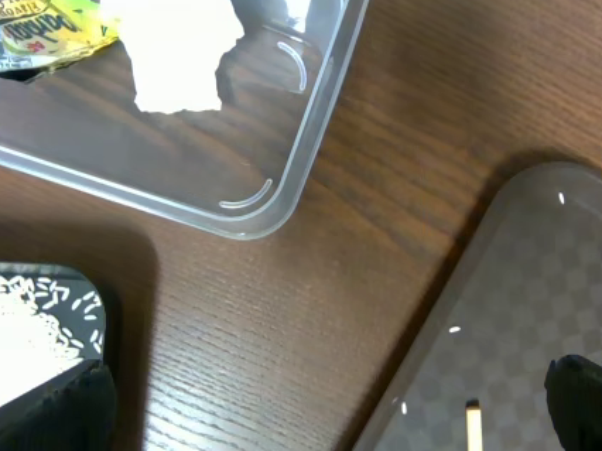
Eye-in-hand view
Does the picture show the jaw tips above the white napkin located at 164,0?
No.
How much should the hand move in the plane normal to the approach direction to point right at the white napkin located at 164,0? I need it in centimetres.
Move 8.1 cm to the left and 7.0 cm up.
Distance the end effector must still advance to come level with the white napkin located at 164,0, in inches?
6.8 in.
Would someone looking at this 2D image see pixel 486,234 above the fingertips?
Yes.
